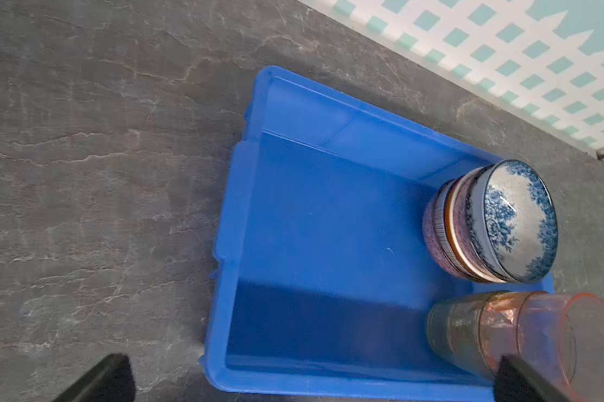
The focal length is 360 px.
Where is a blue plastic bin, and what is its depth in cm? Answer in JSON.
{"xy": [330, 281], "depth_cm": 39.2}
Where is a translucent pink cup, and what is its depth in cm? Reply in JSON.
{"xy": [562, 333], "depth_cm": 29.8}
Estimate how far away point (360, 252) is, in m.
0.42
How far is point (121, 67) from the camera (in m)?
0.37
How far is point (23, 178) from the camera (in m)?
0.30
